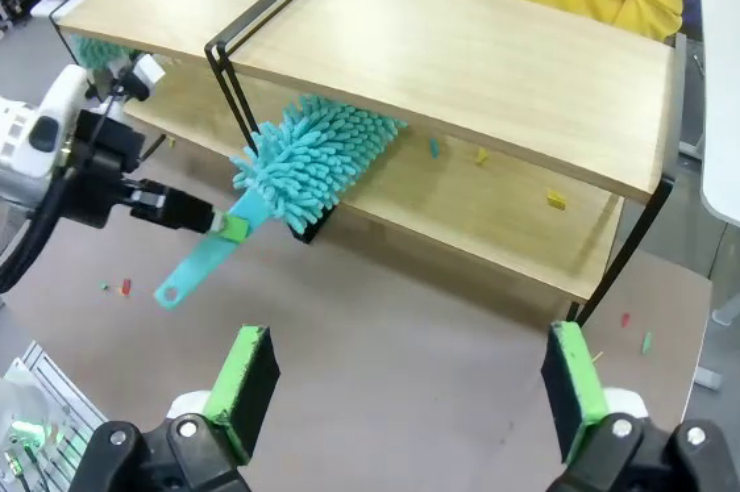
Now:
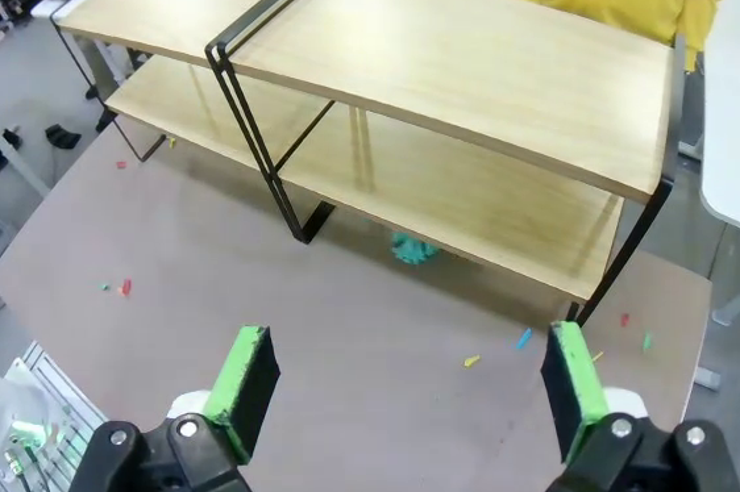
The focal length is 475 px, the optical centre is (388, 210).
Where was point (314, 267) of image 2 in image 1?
[314, 267]
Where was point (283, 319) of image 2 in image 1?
[285, 319]
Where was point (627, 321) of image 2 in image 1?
[627, 321]
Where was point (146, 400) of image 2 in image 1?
[147, 400]
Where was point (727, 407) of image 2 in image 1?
[728, 407]
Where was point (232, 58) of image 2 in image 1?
[232, 57]
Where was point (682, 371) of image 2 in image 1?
[682, 371]
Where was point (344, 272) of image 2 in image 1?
[344, 272]
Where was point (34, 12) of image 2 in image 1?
[34, 11]
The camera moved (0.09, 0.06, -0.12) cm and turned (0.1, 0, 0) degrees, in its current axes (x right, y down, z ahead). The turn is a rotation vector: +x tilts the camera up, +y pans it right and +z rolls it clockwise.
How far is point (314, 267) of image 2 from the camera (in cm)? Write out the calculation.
In image 1: (314, 267)
Lens distortion: small
Without the rotation = (314, 267) rotated by (-0.1, 0, 0) degrees = (314, 268)
Shift in y = 268 - 267 = 1 px, too small to triangulate
Depth ≈ 68.7 cm
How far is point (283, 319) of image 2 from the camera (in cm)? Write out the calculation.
In image 1: (285, 319)
Lens distortion: small
Without the rotation = (285, 319) rotated by (-0.1, 0, 0) degrees = (285, 320)
Shift in x = 285 - 283 = 2 px, too small to triangulate
Depth ≈ 64.4 cm
